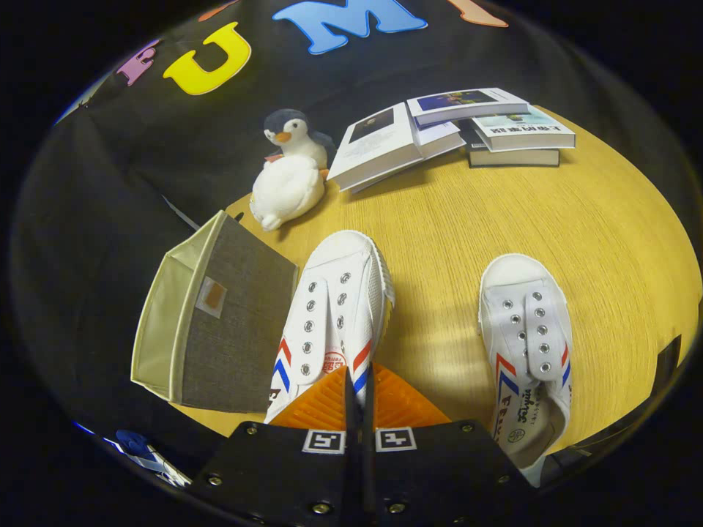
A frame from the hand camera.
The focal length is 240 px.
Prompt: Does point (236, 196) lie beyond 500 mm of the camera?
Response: yes

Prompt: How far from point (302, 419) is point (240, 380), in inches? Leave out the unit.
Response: 7.0

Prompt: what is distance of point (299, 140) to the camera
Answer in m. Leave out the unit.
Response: 0.473

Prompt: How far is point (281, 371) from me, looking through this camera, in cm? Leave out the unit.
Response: 14.3

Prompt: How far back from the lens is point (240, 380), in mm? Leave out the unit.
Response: 209

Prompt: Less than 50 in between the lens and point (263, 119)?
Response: yes

